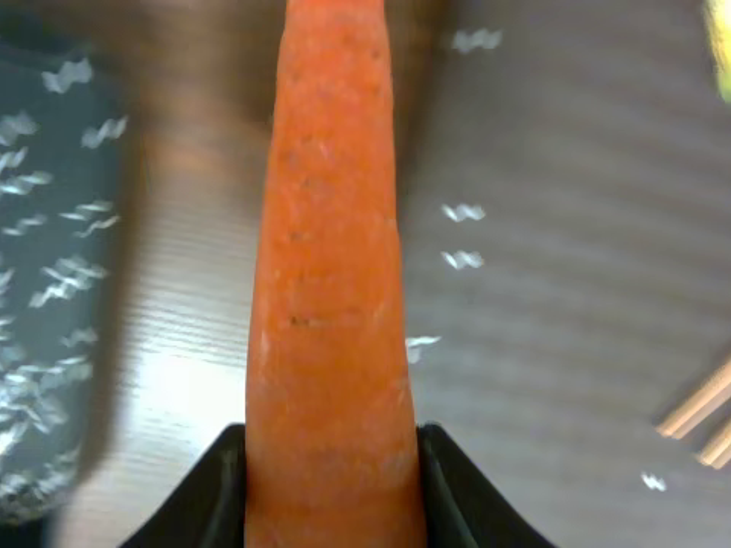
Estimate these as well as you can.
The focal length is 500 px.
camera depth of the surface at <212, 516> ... 0.063 m
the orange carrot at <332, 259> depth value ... 0.073 m
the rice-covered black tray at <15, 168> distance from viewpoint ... 0.153 m
